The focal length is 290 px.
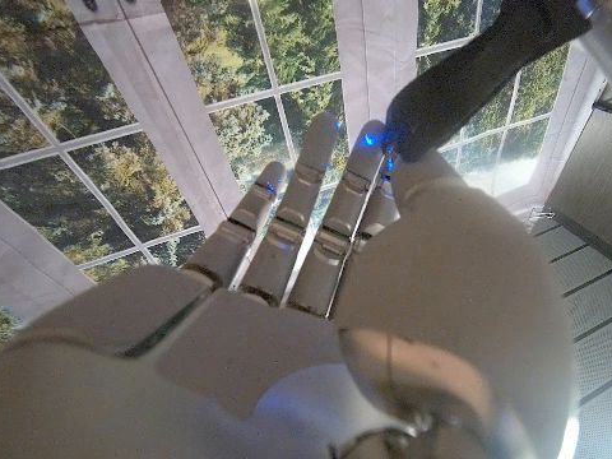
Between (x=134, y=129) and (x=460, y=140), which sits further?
(x=460, y=140)

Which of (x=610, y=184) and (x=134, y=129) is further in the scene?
(x=610, y=184)

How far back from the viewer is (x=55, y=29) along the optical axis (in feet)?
1.308

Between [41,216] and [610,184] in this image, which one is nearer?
[41,216]

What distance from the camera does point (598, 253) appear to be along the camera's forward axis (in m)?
1.492

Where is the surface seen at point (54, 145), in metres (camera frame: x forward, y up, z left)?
(0.471, 0.110, 0.357)

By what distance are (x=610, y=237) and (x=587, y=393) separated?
0.894 metres

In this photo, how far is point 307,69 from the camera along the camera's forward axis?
482 millimetres

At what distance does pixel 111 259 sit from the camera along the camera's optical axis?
60.1 centimetres

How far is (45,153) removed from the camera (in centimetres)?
47.4

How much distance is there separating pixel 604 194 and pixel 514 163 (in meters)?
1.340

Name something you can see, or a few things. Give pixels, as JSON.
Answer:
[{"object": "strap", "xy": [473, 64]}]

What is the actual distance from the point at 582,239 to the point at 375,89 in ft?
6.429

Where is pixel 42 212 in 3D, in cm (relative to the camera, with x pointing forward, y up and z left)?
(52.2, 2.4, 41.5)

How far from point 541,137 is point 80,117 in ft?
3.123

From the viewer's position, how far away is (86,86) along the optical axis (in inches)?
17.22

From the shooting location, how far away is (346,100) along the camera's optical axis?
521 mm

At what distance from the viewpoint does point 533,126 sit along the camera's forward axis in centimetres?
65.0
